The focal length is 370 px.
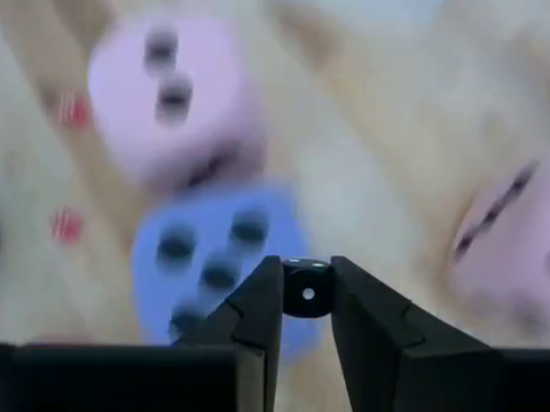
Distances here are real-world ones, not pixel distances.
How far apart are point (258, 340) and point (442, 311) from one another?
21.2cm

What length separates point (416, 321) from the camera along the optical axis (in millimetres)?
67

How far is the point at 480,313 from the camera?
237 mm

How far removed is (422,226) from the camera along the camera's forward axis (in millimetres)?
248

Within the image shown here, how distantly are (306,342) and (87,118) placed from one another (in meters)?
0.217

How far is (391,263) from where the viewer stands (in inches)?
9.57

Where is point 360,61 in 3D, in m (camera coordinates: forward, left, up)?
(0.273, -0.062, 0.106)

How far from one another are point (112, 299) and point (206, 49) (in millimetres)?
165

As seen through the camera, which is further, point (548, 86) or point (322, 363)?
point (548, 86)

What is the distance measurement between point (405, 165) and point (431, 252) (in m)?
0.061

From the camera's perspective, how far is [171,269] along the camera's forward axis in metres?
0.164

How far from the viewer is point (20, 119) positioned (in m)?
0.264

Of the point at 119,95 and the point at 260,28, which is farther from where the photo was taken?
the point at 260,28

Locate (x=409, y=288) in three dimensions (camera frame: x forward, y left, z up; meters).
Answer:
(0.240, -0.087, -0.053)

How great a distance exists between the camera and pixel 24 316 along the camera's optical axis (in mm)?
236

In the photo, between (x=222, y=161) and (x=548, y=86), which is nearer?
(x=222, y=161)

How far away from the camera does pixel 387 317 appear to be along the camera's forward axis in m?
0.069

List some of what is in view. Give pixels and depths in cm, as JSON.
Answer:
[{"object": "tiny black die", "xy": [305, 287], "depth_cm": 9.7}]
